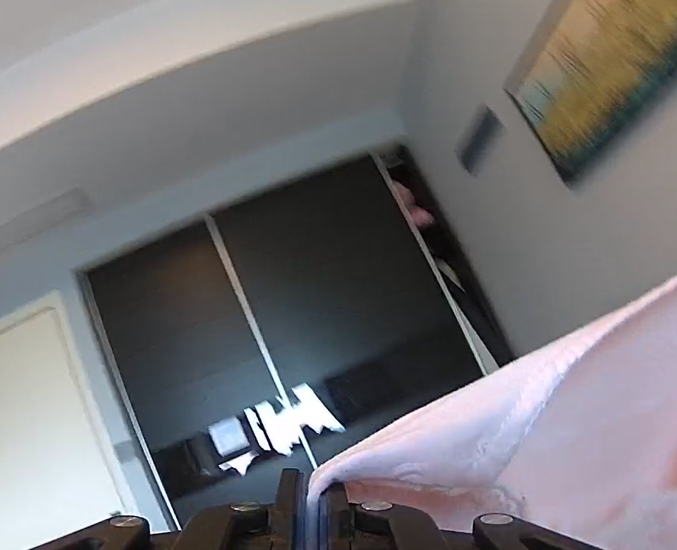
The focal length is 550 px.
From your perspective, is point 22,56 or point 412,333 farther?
point 412,333

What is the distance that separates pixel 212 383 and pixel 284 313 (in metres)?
0.454

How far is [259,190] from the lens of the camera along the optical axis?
2.680m

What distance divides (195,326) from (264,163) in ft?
2.771

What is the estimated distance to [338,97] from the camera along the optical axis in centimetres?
245.0

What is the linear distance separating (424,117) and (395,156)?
14.37 inches

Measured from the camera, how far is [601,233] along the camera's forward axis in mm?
1636

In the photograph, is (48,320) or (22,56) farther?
(48,320)

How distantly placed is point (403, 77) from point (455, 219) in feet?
2.391

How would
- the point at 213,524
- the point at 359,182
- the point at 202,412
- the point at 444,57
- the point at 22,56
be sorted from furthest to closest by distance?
the point at 359,182 → the point at 202,412 → the point at 444,57 → the point at 22,56 → the point at 213,524

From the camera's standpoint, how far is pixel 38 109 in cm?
169.7

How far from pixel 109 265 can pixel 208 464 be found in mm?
1061

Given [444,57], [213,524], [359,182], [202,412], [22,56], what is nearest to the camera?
[213,524]

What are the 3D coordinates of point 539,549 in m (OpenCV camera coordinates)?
(0.034, 0.044, 0.080)

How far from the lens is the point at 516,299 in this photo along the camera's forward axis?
238.7 centimetres

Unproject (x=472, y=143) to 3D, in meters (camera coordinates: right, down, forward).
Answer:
(0.545, -0.546, 2.188)

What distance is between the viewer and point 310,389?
2437 millimetres

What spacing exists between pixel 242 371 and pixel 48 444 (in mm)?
984

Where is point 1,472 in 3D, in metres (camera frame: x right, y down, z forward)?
(-1.589, 0.884, 2.141)

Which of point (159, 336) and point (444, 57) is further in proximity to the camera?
point (159, 336)

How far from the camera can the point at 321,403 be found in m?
2.421

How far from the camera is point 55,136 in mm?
1792

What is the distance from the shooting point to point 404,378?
97.99 inches
